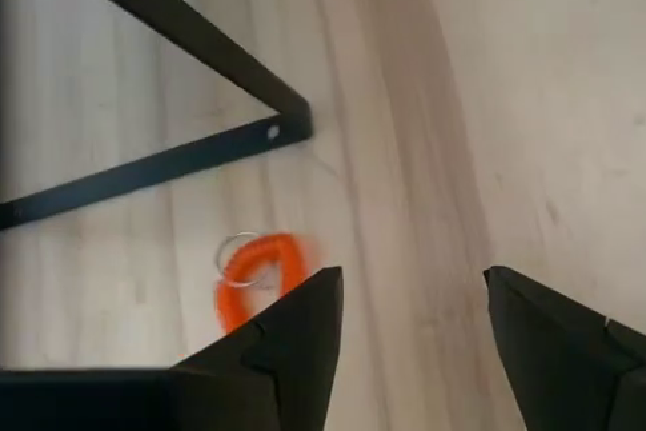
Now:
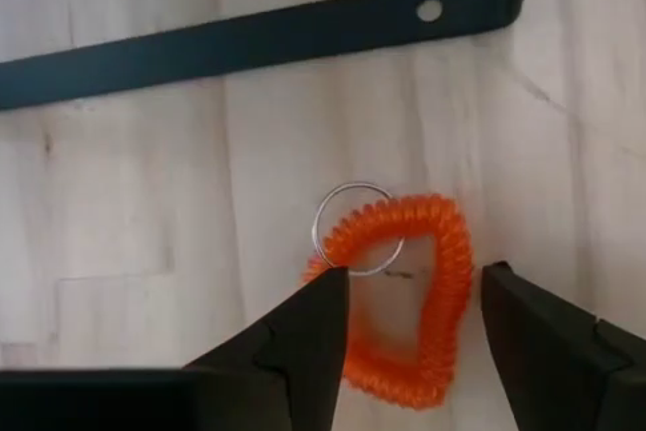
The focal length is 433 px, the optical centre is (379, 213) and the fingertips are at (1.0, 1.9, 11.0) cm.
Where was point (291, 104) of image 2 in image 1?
[206, 192]
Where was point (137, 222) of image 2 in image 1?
[123, 278]
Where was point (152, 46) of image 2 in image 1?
[136, 166]
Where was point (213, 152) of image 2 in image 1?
[166, 226]
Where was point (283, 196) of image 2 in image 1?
[202, 247]
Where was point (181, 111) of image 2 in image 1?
[150, 203]
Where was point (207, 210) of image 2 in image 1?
[162, 263]
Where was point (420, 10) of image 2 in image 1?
[269, 131]
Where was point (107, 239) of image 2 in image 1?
[107, 290]
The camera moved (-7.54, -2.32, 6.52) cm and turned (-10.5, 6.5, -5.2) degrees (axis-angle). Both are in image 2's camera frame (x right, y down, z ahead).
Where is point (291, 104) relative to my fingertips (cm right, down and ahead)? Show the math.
In image 1: (206, 192)
Lens distortion: small
Without the rotation = (206, 192) rotated by (10.5, -6.5, 5.2) degrees = (146, 88)
Shift in x = 146 - 291 = -145 px
Pixels from centre = 146 - 379 = -233 px
Depth = (focal length * move right - pixels from centre * move ahead) / shift = (433 * (-7.54) - (-233) * 6.52) / (-145) = (-3264.82 - (-1519.16)) / (-145) = -1745.66 / (-145) = 12.0 cm
Right of the camera = (x - centre x) * depth / focal length = (291 - 379) * 12.0 / 433 = -2.4 cm
Down from the camera = (y - centre y) * depth / focal length = (104 - 213) * 12.0 / 433 = -3.0 cm
From the fingertips = (right, down, depth) - fingertips = (-2.4, -3.0, 12.0) - (1.0, 1.9, 11.0) = (-3.4, -4.9, 1.0) cm
Is that point where the fingertips would close? no
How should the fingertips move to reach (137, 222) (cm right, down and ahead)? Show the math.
In image 1: (123, 278)
Lens distortion: small
Without the rotation = (123, 278) rotated by (10.5, -6.5, 5.2) degrees = (52, 173)
Shift in x = 52 - 137 = -85 px
Pixels from centre = 52 - 379 = -327 px
Depth = (focal length * move right - pixels from centre * move ahead) / shift = (433 * (-7.54) - (-327) * 6.52) / (-85) = (-3264.82 - (-2132.04)) / (-85) = -1132.78 / (-85) = 13.3 cm
Right of the camera = (x - centre x) * depth / focal length = (137 - 379) * 13.3 / 433 = -7.4 cm
Down from the camera = (y - centre y) * depth / focal length = (222 - 213) * 13.3 / 433 = 0.3 cm
From the fingertips = (right, down, depth) - fingertips = (-7.4, 0.3, 13.3) - (1.0, 1.9, 11.0) = (-8.4, -1.6, 2.3) cm
Is that point where the fingertips would close? no
